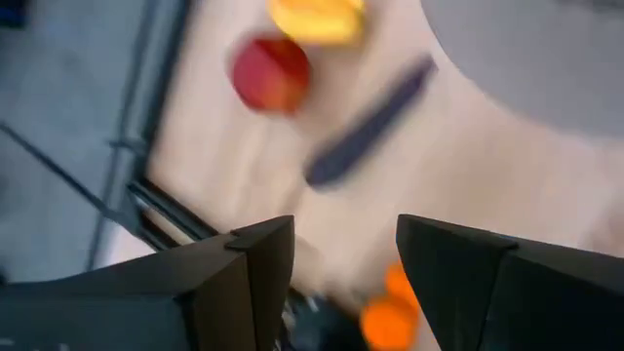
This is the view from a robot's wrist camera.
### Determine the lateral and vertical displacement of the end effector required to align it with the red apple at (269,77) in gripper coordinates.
58 mm to the left; 43 mm up.

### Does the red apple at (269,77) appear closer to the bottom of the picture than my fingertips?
Nope.

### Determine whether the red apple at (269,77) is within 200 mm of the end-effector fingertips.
Nope.

